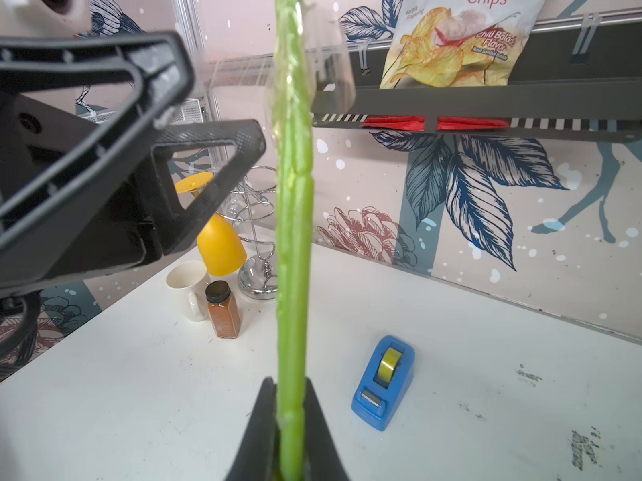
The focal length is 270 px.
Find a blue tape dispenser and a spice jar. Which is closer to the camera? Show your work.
Blue tape dispenser: at (389, 373), depth ≈ 38.7 cm
Spice jar: at (222, 308), depth ≈ 47.9 cm
Comparison: 38.7 < 47.9
Closer to the camera: blue tape dispenser
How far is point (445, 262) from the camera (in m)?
0.607
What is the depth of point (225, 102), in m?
0.759
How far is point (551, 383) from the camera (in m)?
0.403
